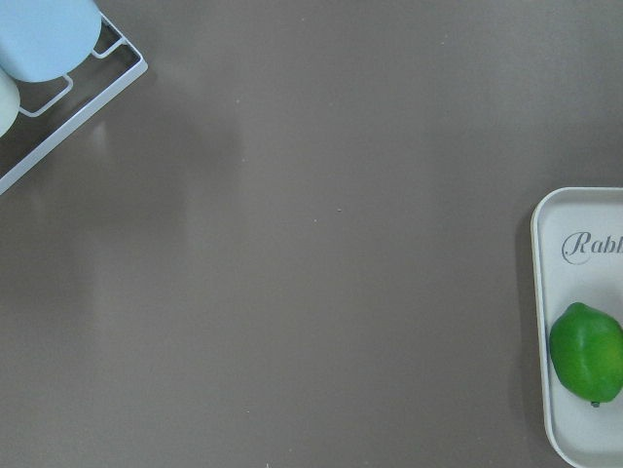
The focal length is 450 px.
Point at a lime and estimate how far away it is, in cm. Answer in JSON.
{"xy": [586, 353], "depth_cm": 32.4}
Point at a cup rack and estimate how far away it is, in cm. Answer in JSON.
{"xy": [58, 88], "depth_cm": 38.4}
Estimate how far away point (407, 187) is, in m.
0.384
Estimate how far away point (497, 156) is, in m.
0.391
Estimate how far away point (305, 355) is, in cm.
35.9
